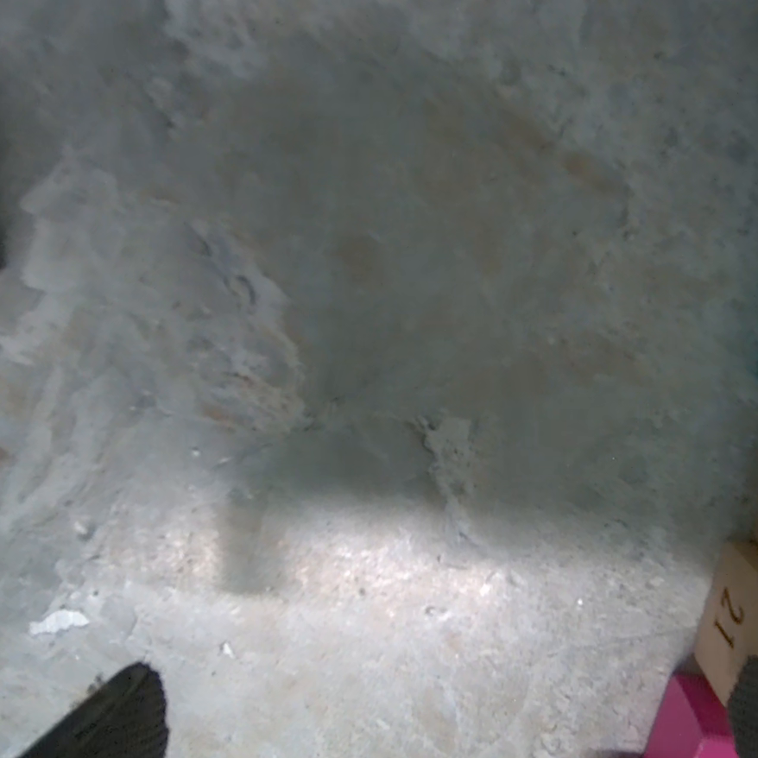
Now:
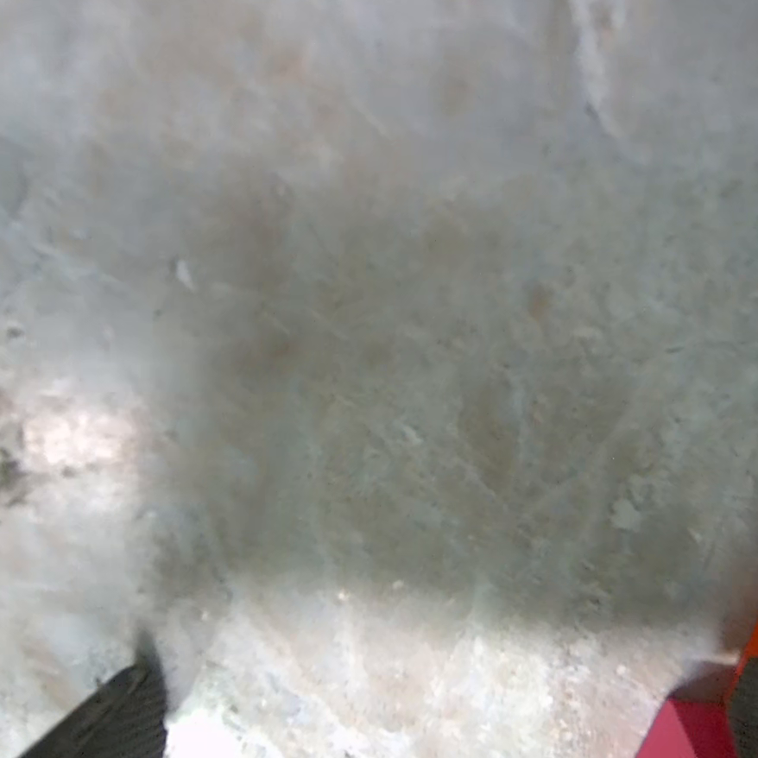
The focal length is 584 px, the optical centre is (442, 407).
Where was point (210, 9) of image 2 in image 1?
[230, 519]
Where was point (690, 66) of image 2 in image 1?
[522, 501]
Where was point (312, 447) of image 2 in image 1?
[316, 737]
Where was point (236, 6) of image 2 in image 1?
[245, 515]
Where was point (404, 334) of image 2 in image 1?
[367, 666]
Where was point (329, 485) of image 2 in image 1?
out of view
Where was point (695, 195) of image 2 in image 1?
[544, 567]
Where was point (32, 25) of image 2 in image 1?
[136, 542]
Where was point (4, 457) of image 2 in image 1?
out of view
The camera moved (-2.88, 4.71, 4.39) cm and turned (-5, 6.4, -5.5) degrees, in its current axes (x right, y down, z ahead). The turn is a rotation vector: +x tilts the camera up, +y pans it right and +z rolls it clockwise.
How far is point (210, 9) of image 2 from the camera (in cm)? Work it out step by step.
In image 1: (230, 519)
Lens distortion: small, but non-square pixels can throw off triangulation
Depth by eye ≈ 6.5 cm
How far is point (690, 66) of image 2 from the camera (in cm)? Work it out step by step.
In image 1: (522, 501)
Lens distortion: small, but non-square pixels can throw off triangulation
Depth by eye ≈ 7.2 cm
